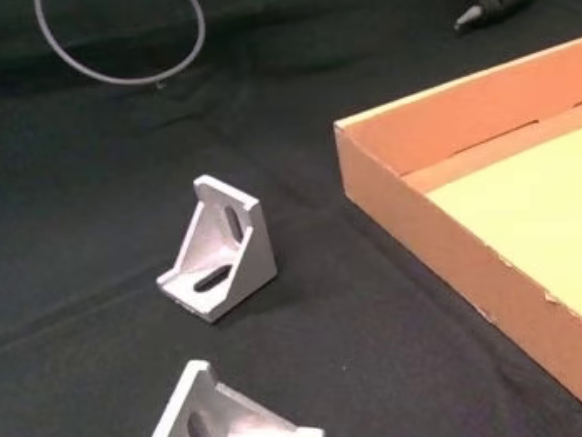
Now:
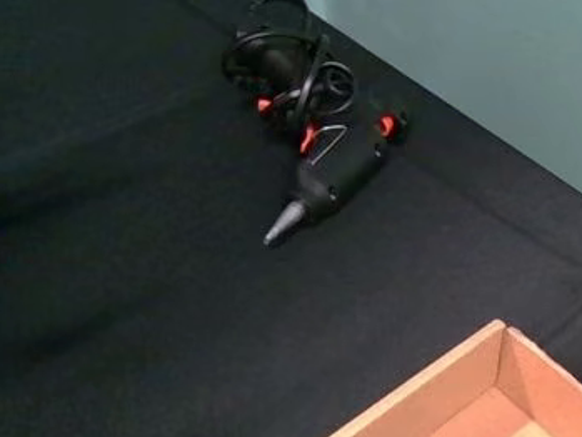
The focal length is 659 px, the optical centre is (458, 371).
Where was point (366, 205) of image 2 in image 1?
[520, 21]
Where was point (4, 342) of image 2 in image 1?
[293, 65]
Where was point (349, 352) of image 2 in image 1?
hidden
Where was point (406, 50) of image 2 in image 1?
hidden
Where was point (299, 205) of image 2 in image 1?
[478, 7]
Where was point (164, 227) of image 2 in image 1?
[386, 25]
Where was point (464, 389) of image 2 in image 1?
out of view
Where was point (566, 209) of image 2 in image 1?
out of view
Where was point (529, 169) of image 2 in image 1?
out of view
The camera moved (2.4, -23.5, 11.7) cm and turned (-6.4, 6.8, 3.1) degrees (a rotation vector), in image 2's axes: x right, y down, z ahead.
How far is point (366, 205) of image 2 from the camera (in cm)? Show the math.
In image 1: (520, 21)
Lens distortion: small
With the camera's turn undone = (520, 21) rotated by (6.4, -6.8, -3.1) degrees = (421, -80)
Parallax in y = -80 - 205 = -285 px
Pixels from centre = -80 - 371 = -451 px
Depth = (focal length * move down - pixels from centre * move ahead) / parallax = (659 * (-23.5) - (-451) * 11.7) / (-285) = (-15486.5 - (-5276.7)) / (-285) = -10209.8 / (-285) = 35.8 cm
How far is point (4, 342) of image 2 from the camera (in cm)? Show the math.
In image 1: (293, 65)
Lens distortion: too large to triangulate
Estimated depth ≈ 28.4 cm
